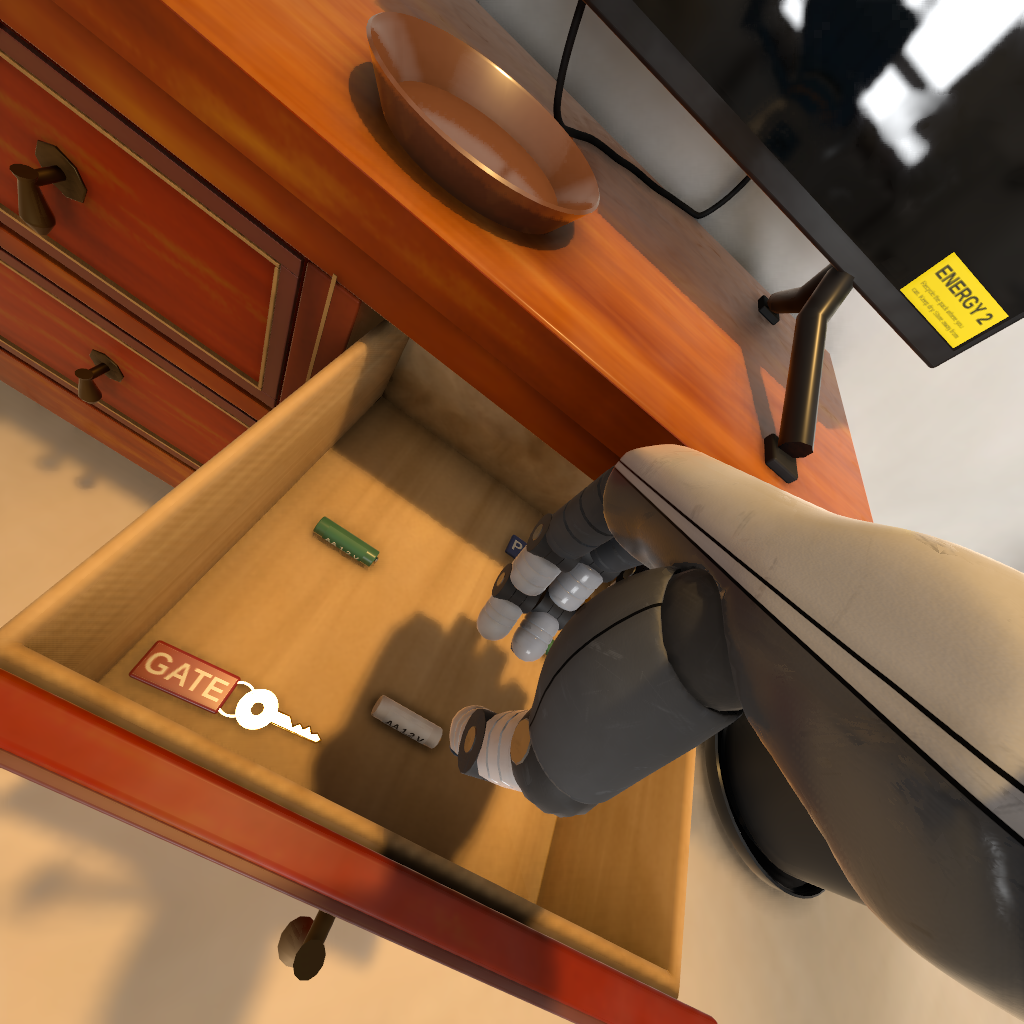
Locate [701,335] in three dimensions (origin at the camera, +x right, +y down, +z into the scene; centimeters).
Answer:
(14.5, -13.5, 34.2)

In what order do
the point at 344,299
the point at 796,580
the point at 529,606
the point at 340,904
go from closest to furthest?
the point at 796,580 < the point at 340,904 < the point at 529,606 < the point at 344,299

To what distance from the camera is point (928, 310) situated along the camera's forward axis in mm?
311

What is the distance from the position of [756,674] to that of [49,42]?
406 millimetres

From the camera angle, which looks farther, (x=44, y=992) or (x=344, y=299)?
(x=44, y=992)

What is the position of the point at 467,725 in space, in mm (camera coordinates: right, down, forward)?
(-18, 88, 185)

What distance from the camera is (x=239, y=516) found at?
0.270 meters

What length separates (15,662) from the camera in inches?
5.67

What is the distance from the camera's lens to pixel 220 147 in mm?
231

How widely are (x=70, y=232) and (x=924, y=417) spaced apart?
34.70 inches

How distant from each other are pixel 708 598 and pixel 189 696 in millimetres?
283

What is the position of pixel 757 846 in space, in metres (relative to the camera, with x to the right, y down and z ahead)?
(0.445, 0.606, 0.813)

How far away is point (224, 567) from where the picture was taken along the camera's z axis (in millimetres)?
291

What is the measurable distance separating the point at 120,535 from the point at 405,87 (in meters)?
0.283

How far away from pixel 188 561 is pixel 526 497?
0.937 ft

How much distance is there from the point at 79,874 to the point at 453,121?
707 millimetres

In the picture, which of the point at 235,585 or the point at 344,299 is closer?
the point at 344,299

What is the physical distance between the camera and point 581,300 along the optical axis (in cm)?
26.5

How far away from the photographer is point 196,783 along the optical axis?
0.459 ft

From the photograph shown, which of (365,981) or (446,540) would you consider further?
(365,981)

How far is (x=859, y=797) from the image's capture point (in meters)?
0.064

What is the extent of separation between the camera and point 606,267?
30.6 centimetres

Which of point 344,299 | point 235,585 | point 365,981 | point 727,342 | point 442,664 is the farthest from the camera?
point 365,981
